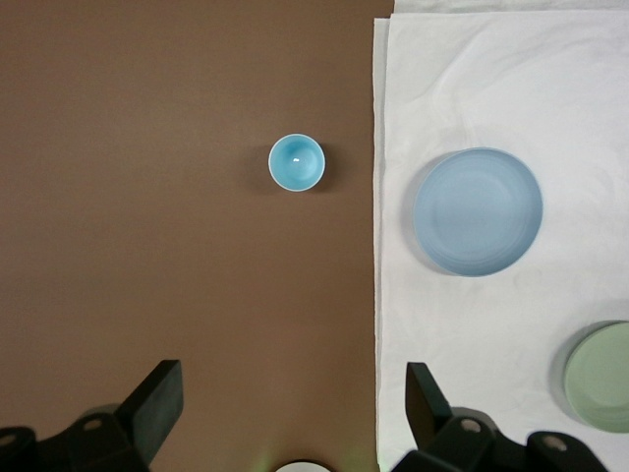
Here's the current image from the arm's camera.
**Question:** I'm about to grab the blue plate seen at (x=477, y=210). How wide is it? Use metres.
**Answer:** I'd estimate 0.200 m.

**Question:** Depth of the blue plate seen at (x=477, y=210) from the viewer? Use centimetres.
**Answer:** Looks like 59.4 cm.

